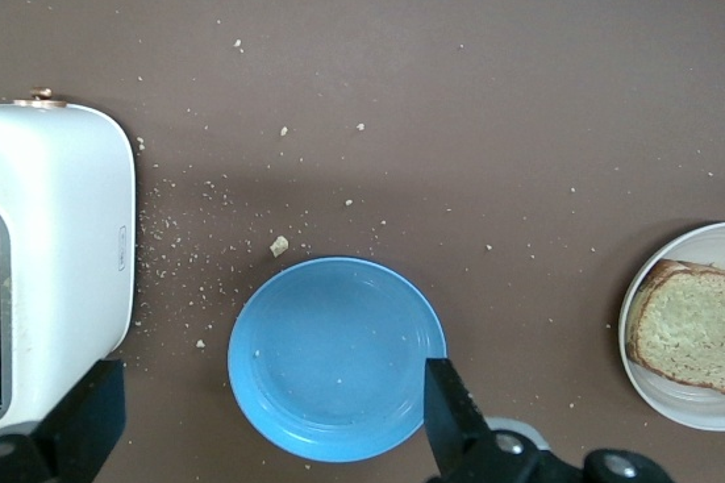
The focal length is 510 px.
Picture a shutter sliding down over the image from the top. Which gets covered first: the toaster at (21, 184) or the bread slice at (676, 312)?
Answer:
The toaster
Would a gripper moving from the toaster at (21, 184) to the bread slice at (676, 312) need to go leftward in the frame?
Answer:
No
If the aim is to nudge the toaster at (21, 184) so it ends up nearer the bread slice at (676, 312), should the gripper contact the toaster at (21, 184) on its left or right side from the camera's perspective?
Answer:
Left
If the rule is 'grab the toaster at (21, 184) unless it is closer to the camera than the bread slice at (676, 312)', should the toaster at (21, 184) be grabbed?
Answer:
No
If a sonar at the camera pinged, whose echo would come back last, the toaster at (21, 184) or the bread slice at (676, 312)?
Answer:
The bread slice
